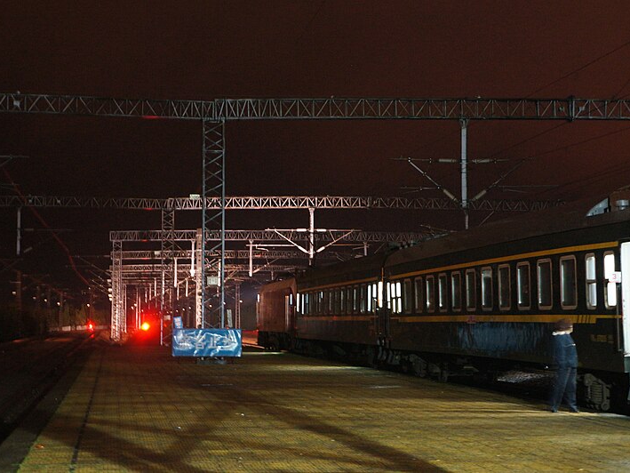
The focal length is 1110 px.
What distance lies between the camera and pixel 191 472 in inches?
454

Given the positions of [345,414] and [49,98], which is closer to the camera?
[345,414]

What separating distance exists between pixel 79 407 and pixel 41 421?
1615 mm

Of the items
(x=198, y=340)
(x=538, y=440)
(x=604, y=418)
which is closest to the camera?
(x=538, y=440)

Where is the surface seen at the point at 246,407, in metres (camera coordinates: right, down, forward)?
(-1.17, 2.92, 19.06)

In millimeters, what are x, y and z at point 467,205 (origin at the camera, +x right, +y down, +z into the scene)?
(4520, -906, 32939)

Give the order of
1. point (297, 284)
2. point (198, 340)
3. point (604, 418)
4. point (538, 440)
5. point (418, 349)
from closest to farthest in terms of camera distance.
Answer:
point (538, 440) → point (604, 418) → point (418, 349) → point (198, 340) → point (297, 284)

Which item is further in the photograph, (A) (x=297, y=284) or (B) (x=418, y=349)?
(A) (x=297, y=284)

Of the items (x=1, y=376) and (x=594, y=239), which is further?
(x=1, y=376)

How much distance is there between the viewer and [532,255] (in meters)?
20.6

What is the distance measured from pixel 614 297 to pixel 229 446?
690cm

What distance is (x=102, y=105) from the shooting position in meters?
37.7

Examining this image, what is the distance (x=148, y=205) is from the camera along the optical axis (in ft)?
214

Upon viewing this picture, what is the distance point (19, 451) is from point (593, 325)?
9.19 m

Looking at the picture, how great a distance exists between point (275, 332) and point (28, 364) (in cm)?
1175

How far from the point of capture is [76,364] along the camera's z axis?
41.2 meters

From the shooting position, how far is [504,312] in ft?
72.3

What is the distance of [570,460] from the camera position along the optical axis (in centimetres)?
1206

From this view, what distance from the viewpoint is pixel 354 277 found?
3618 cm

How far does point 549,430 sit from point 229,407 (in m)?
6.17

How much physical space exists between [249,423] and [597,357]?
5.69 m

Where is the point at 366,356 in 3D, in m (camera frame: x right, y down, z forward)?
(1.74, 4.06, 37.58)

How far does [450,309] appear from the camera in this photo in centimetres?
2550
